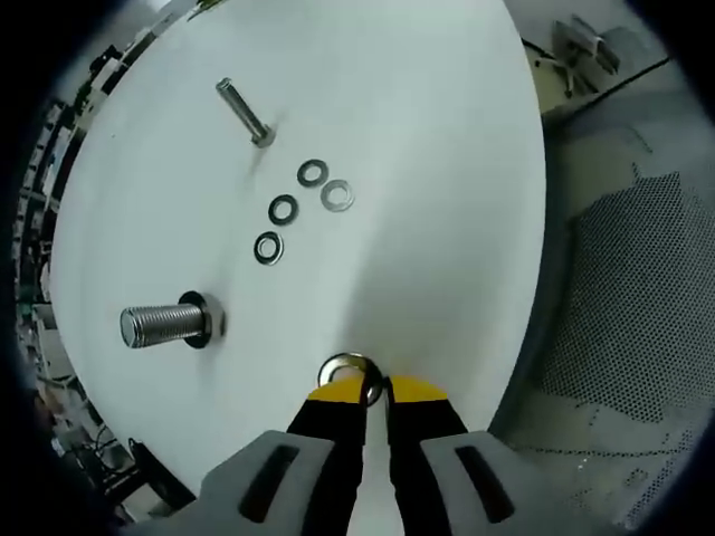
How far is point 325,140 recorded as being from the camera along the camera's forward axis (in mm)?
133

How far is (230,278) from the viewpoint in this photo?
130 millimetres

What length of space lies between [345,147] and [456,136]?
73mm

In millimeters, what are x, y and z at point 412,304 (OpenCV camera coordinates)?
(22, 17, 126)

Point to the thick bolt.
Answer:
(165, 324)

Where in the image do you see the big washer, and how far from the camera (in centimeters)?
(345,362), 12.3 centimeters

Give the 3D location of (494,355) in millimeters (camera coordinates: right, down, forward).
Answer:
(74, 50, 123)

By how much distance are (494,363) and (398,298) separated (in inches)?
2.87

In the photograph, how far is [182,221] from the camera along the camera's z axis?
0.134m

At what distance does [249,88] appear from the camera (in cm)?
13.9

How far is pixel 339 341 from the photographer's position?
126 mm

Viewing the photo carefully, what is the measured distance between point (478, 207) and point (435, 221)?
30 millimetres

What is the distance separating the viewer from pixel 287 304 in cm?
12.8

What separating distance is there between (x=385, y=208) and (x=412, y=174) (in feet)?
0.089

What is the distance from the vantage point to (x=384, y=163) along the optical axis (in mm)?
131

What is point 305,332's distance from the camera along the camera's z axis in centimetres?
12.7

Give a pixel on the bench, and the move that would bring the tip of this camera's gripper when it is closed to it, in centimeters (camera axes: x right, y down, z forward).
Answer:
(425, 168), offset (3.5, -11.3, 0.6)
